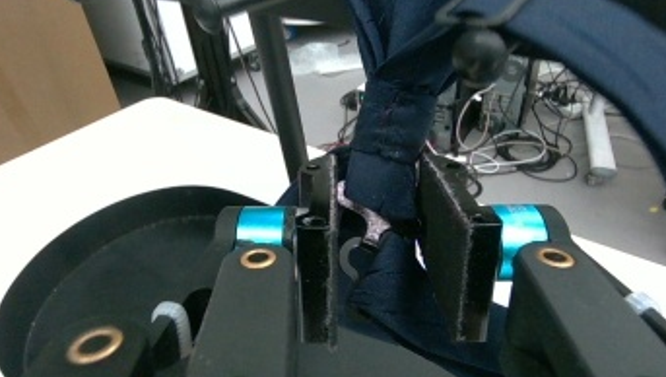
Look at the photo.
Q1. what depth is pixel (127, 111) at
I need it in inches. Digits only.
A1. 20.2

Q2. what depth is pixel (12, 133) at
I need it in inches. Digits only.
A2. 58.7

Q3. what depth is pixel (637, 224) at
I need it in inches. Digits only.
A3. 47.5

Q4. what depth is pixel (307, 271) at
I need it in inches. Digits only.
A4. 3.1

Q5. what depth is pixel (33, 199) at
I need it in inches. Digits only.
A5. 14.5

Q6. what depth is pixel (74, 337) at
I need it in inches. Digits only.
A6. 2.1

